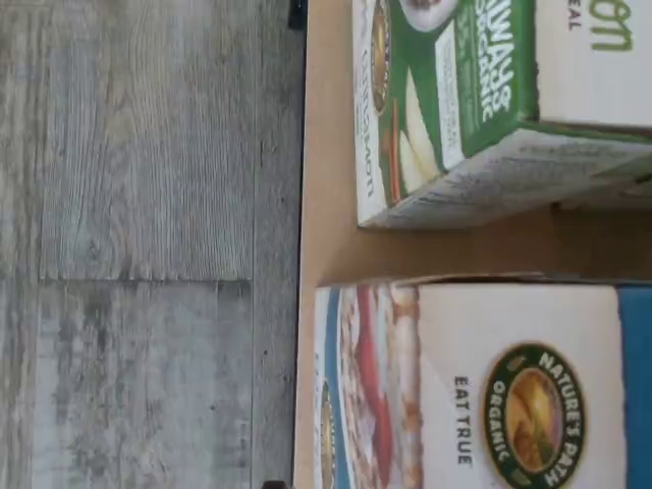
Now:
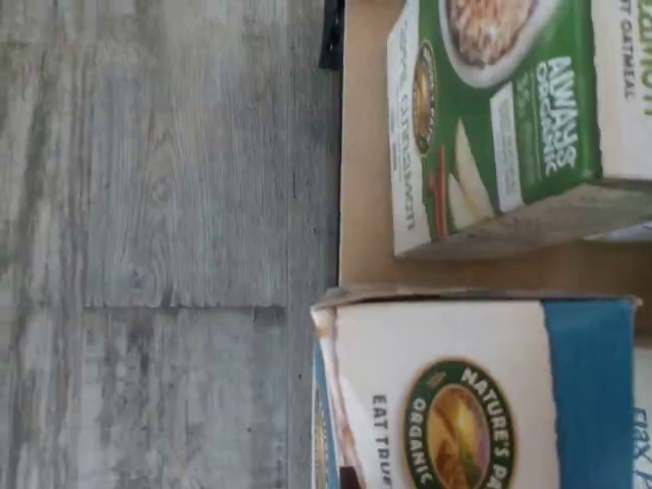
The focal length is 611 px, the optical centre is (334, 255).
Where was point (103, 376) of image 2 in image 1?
[59, 351]
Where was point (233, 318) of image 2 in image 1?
[196, 292]
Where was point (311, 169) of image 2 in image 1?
[279, 136]
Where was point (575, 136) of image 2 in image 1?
[510, 73]
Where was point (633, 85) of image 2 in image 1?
[578, 14]
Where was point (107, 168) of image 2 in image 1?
[63, 133]
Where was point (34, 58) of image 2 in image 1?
out of view
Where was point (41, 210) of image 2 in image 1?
out of view
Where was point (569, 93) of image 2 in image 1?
[506, 24]
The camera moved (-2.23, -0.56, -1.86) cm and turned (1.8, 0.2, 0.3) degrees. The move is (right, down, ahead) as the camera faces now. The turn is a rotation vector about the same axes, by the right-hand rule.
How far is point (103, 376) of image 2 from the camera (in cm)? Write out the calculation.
In image 1: (59, 351)
Lens distortion: small
With the camera's turn undone = (59, 351) rotated by (-1.8, -0.2, -0.3) degrees = (55, 372)
Parallax in x = 55 − 103 = -48 px
Pixels from centre = 55 − 334 = -279 px
Depth = (focal length × move right − pixels from centre × move ahead) / parallax = (611 × (-2.23) − (-279) × (-1.86)) / (-48) = (-1362.53 − 518.94) / (-48) = -1881.47 / (-48) = 39.2 cm
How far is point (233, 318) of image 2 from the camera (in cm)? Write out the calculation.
In image 1: (196, 292)
Lens distortion: small
With the camera's turn undone = (196, 292) rotated by (-1.8, -0.2, -0.3) degrees = (194, 312)
Parallax in x = 194 − 233 = -39 px
Pixels from centre = 194 − 334 = -140 px
Depth = (focal length × move right − pixels from centre × move ahead) / parallax = (611 × (-2.23) − (-140) × (-1.86)) / (-39) = (-1362.53 − 260.4) / (-39) = -1622.93 / (-39) = 41.6 cm
